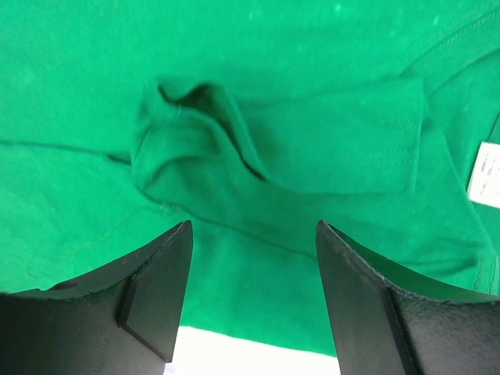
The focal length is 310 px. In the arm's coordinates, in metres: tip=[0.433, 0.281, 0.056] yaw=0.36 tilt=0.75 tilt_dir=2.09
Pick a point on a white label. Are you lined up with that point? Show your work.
White label: at (483, 191)
Going straight down, the gripper lands at: (262, 215)
Offset right in the image ≈ 0.122 m
Offset up in the image ≈ 0.016 m
Image right, in the arm's axes = (cos(yaw), sin(yaw)) = (cos(0.36), sin(0.36)) = (0.936, 0.352)
Image up, in the arm's axes = (-sin(yaw), cos(yaw)) = (-0.352, 0.936)
Move = offset right * image right + offset up * image up = 0.122 * (0.936, 0.352) + 0.016 * (-0.352, 0.936) = (0.109, 0.058) m
Goal = tip + move = (0.433, 0.281) + (0.109, 0.058) = (0.542, 0.339) m
Length of the move = sqrt(0.109^2 + 0.058^2) = 0.123 m
Lined up (within 0.02 m)? 0.123 >= 0.02, so no
